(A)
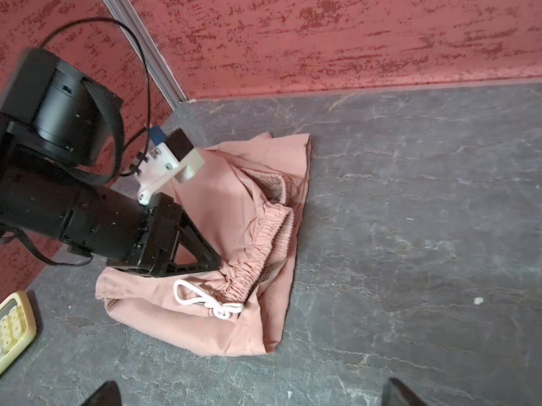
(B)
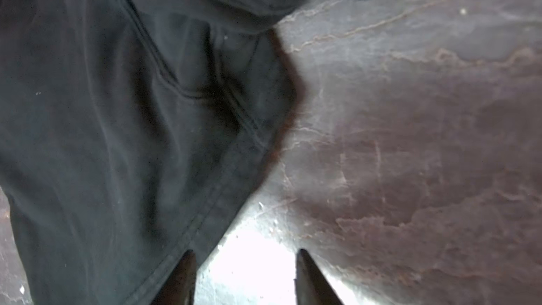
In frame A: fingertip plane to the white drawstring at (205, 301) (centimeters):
19.6
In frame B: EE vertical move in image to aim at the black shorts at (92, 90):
up
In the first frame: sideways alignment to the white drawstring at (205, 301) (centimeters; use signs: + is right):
-4.1
